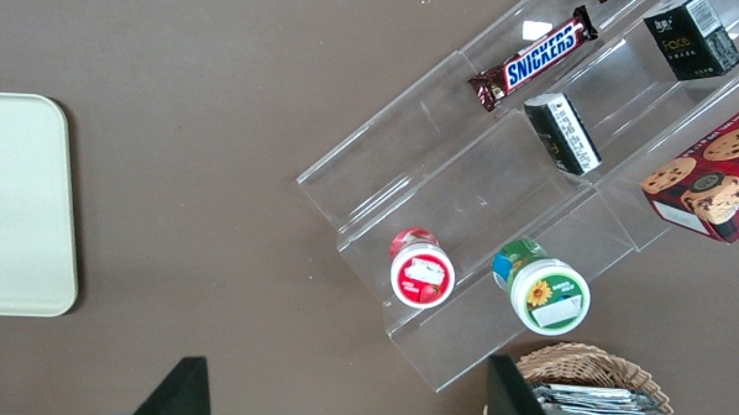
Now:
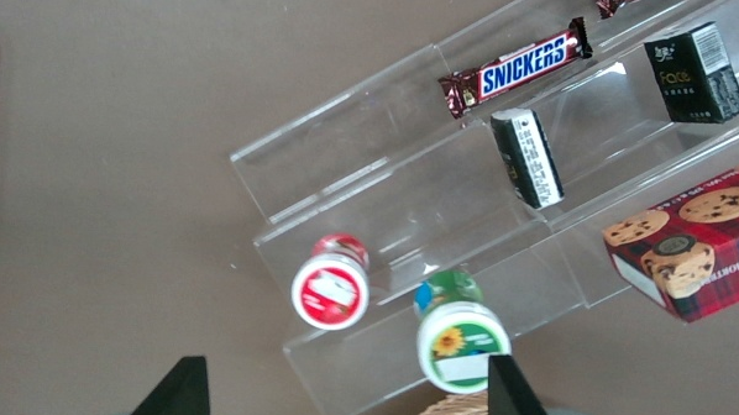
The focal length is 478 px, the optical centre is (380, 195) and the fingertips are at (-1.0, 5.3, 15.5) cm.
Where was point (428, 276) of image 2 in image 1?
[495, 250]
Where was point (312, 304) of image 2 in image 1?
[409, 289]
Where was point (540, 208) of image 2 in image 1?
[583, 174]
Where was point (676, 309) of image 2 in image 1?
[719, 233]
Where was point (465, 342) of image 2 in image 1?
[552, 291]
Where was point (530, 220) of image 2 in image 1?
[575, 186]
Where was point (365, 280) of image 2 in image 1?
[449, 261]
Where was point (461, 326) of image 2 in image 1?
[546, 279]
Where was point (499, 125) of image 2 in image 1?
[536, 110]
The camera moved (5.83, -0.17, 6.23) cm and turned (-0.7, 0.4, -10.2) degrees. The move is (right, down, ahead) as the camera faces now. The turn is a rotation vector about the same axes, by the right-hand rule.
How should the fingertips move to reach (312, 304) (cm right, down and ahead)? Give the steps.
In image 1: (409, 289)
Lens distortion: small
With the camera's turn undone = (409, 289) rotated by (0.7, -0.4, 10.2) degrees = (389, 286)
Parallax in x = 389 - 312 = 77 px
Pixels from centre = 389 - 380 = 9 px
Depth = (focal length * move right - pixels from centre * move ahead) / parallax = (478 * 5.83 - 9 * 6.23) / 77 = (2786.74 - 56.07) / 77 = 2730.67 / 77 = 35.5 cm
Right of the camera = (x - centre x) * depth / focal length = (312 - 380) * 35.5 / 478 = -5.1 cm
Down from the camera = (y - centre y) * depth / focal length = (304 - 195) * 35.5 / 478 = 8.1 cm
From the fingertips = (right, down, depth) - fingertips = (-5.1, 8.1, 35.5) - (-1.0, 5.3, 15.5) = (-4.1, 2.8, 20.0) cm
Would the fingertips close on that exact spot? no
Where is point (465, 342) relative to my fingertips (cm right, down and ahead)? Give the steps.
In image 1: (552, 291)
Lens distortion: small
With the camera's turn undone = (552, 291) rotated by (0.7, -0.4, 10.2) degrees = (529, 313)
Parallax in x = 529 - 465 = 64 px
Pixels from centre = 529 - 380 = 149 px
Depth = (focal length * move right - pixels from centre * move ahead) / parallax = (478 * 5.83 - 149 * 6.23) / 64 = (2786.74 - 928.27) / 64 = 1858.47 / 64 = 29.0 cm
Right of the camera = (x - centre x) * depth / focal length = (465 - 380) * 29.0 / 478 = 5.2 cm
Down from the camera = (y - centre y) * depth / focal length = (342 - 195) * 29.0 / 478 = 8.9 cm
From the fingertips = (right, down, depth) - fingertips = (5.2, 8.9, 29.0) - (-1.0, 5.3, 15.5) = (6.2, 3.6, 13.5) cm
Would the fingertips close on that exact spot? no
